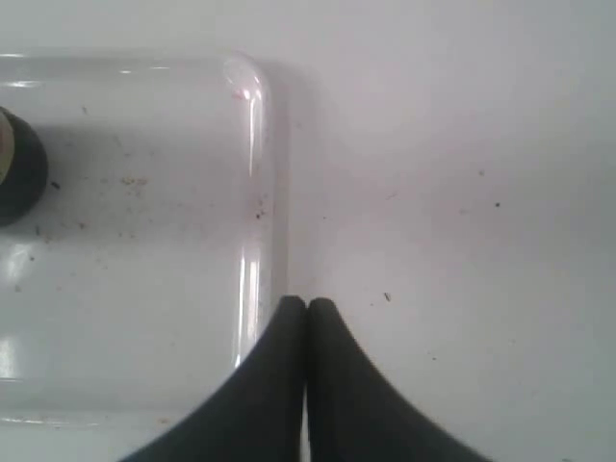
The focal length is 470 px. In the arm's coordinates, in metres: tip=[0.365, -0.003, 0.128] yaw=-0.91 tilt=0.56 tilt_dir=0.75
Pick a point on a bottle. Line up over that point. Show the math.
Bottle: at (24, 167)
Where the gripper would land: (314, 323)
Gap right in the image: about -0.141 m
Gap up in the image: about 0.073 m
Image right, in the arm's axes = (cos(yaw), sin(yaw)) = (cos(-0.91), sin(-0.91)) = (0.614, -0.790)
Image up, in the arm's axes = (-sin(yaw), cos(yaw)) = (0.790, 0.614)
Move = gap right * image right + gap up * image up = -0.141 * (0.614, -0.790) + 0.073 * (0.790, 0.614) = (-0.029, 0.156) m
Goal = tip + move = (0.365, -0.003) + (-0.029, 0.156) = (0.336, 0.153) m
Length of the move = sqrt((-0.029)^2 + 0.156^2) = 0.159 m
Already lined up (within 0.02 m)? 0.159 >= 0.02, so no
